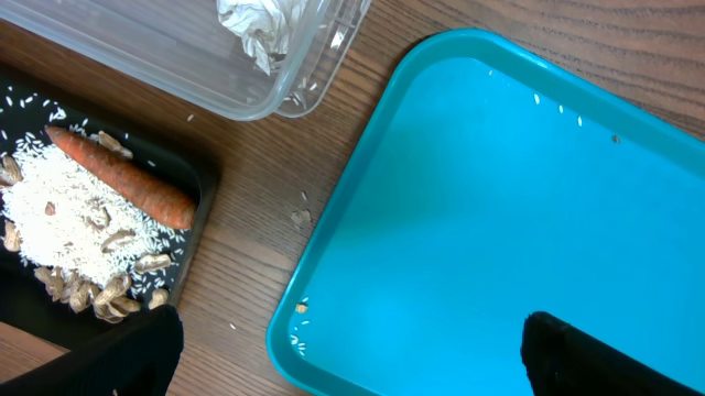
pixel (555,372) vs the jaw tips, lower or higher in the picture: lower
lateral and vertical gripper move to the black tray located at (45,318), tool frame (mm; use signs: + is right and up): [-266, -155]
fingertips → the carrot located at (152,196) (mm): 213
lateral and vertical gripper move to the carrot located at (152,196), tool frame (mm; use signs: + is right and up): [-142, -36]
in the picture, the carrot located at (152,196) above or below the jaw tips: above
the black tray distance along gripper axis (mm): 158
